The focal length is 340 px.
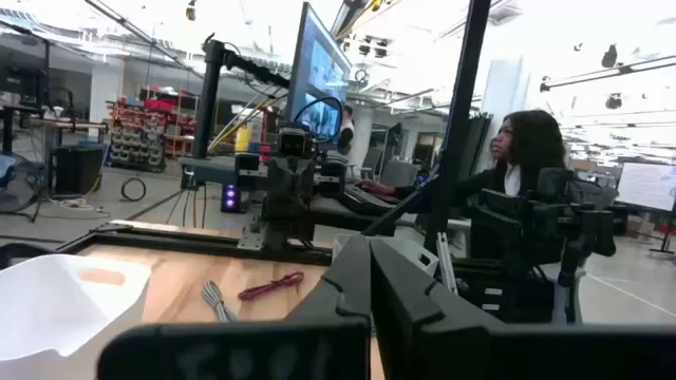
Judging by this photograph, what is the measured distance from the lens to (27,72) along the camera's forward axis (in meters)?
2.609

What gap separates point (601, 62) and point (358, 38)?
2.716m

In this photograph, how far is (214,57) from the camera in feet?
3.349

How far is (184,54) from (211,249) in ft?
14.082

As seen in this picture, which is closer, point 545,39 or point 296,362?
point 296,362

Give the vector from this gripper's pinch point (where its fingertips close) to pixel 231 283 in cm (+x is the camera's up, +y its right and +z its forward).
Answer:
(-10.7, -16.3, 36.7)

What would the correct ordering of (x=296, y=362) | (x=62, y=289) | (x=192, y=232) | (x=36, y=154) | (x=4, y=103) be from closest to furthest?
(x=296, y=362), (x=62, y=289), (x=192, y=232), (x=4, y=103), (x=36, y=154)

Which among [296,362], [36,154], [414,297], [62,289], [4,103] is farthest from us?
[36,154]

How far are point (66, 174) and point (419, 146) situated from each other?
12.203 feet

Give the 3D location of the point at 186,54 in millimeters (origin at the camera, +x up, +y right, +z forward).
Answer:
(1679, -1864, 4092)

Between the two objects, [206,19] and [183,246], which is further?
[206,19]

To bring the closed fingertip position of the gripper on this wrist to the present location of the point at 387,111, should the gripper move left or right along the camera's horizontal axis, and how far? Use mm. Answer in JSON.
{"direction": "right", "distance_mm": 582}

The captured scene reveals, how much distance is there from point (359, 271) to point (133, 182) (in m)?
4.082

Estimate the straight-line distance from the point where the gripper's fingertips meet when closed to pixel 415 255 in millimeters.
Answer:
573

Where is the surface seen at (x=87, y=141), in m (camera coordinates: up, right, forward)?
(0.542, -2.662, 3.548)

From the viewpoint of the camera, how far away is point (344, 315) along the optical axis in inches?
2.36

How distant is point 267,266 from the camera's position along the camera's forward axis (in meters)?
0.542

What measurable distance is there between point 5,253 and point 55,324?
21.0 cm

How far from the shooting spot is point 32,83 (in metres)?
2.631

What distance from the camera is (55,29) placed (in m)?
3.593

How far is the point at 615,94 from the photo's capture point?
3.604m

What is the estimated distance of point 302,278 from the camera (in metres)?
0.517

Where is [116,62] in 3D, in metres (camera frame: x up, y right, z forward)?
(1.503, -2.577, 3.887)

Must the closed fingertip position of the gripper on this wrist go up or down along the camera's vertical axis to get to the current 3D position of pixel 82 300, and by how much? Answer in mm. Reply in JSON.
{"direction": "down", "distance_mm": 104}

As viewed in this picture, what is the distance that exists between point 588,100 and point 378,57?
8.084 feet

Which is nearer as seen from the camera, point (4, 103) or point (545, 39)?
point (4, 103)

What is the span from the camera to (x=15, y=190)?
2.825m
